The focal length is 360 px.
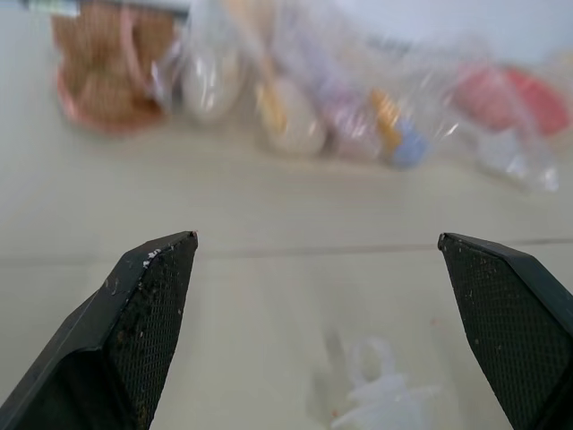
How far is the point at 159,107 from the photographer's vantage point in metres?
0.296

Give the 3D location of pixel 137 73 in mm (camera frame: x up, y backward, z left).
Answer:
(114, -277, 118)

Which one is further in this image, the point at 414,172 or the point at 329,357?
the point at 414,172

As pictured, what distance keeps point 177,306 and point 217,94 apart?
238 millimetres

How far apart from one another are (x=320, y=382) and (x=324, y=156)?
199 millimetres

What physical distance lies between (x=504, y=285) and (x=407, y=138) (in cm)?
27.5

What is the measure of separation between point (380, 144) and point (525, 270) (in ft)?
0.880

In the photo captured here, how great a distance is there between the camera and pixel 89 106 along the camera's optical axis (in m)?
0.281

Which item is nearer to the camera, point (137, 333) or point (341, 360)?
point (137, 333)

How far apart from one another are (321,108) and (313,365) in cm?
20.4

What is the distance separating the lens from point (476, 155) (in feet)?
1.173

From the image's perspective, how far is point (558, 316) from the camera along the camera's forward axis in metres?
0.060

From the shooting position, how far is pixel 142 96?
285mm

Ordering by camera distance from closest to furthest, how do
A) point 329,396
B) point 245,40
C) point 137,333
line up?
1. point 137,333
2. point 329,396
3. point 245,40

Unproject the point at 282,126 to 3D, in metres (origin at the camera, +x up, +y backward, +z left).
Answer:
(0.078, -0.304, 0.004)

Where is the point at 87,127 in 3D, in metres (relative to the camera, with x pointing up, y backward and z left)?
(0.074, -0.288, 0.164)

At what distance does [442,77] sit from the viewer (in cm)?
37.0

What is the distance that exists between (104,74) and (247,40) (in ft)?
0.388

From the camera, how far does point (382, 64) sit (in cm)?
33.8

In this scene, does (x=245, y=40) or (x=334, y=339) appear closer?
(x=334, y=339)

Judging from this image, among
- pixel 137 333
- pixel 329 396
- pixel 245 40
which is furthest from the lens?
pixel 245 40

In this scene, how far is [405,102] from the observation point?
13.18 inches

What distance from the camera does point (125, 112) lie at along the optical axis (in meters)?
0.282
